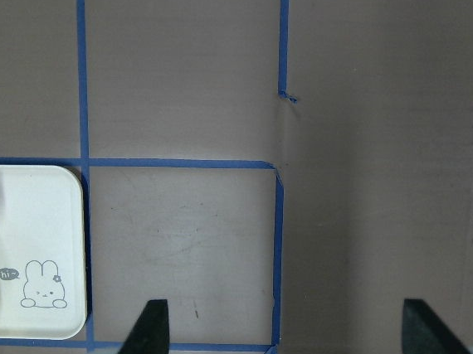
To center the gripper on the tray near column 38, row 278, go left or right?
left
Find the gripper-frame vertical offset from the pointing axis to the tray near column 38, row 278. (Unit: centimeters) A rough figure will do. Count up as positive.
-12
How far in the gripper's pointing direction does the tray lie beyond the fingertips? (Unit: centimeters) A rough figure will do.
31
